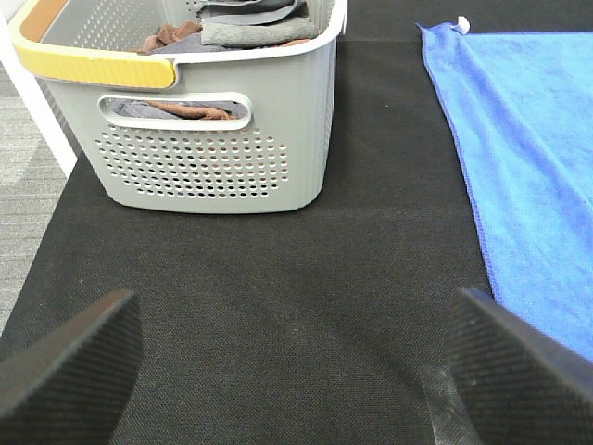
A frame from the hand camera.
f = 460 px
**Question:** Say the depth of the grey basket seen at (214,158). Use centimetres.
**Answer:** 40.4

